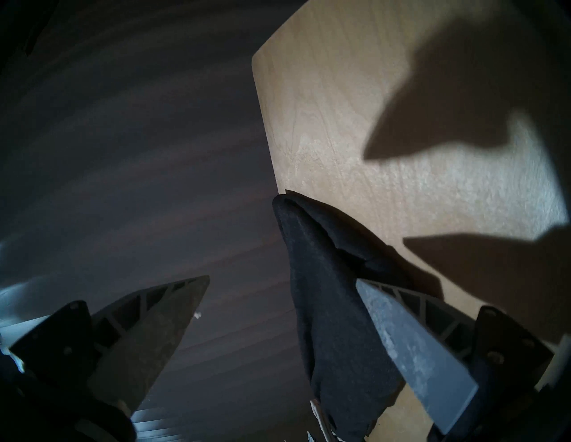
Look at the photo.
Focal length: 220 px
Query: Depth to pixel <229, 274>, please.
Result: 1.005 m from the camera.
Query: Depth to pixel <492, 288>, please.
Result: 0.076 m from the camera.
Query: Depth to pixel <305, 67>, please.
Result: 0.159 m from the camera.
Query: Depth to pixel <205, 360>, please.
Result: 1.182 m from the camera.
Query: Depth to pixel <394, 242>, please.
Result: 0.133 m from the camera.
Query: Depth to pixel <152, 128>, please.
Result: 0.671 m from the camera.
